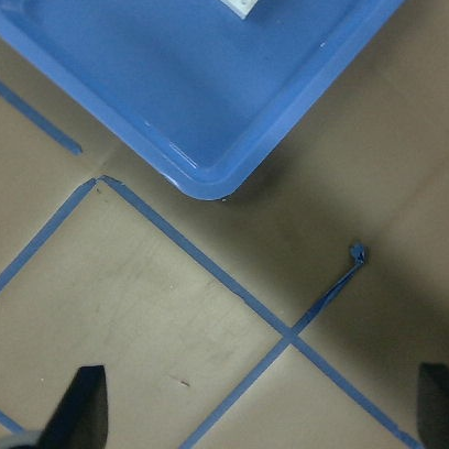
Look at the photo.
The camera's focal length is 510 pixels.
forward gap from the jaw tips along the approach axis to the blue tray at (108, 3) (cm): 30.1
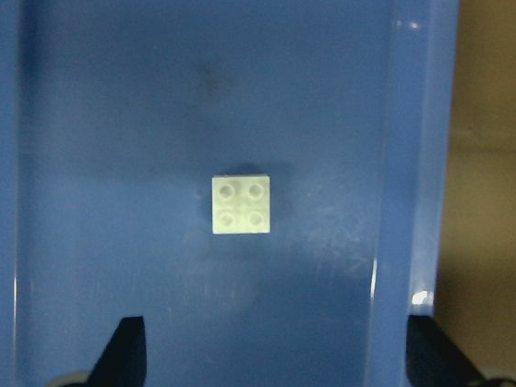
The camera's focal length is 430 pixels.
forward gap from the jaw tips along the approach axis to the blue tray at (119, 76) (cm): 14.1
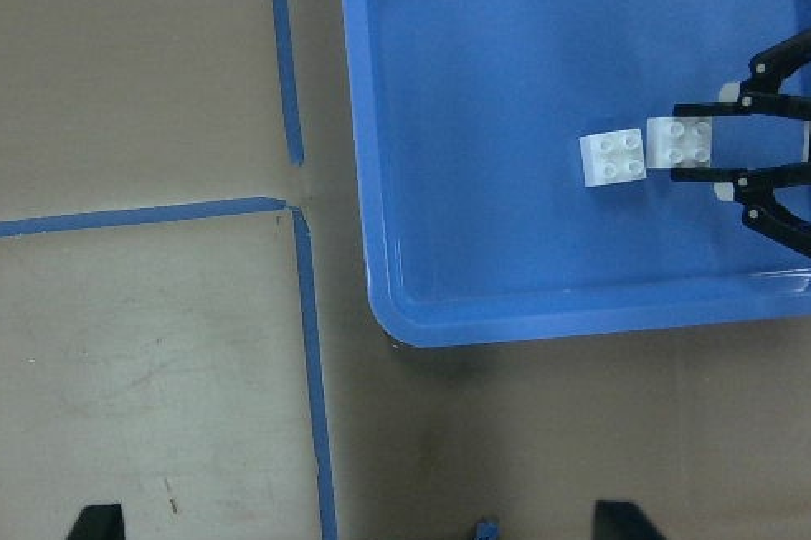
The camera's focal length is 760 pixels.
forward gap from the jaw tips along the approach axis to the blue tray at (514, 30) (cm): 35.4
